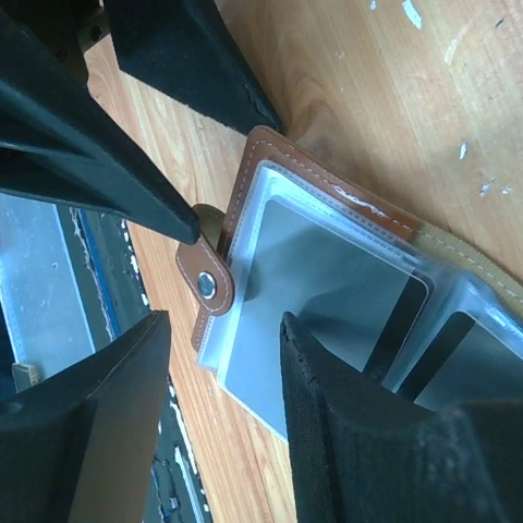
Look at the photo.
What's the z-distance of the card holder at [316, 253] from the camera? I need it in inches. No need to be exact. -> 5
To center the gripper on the card holder at [316, 253], go left or right? -> right
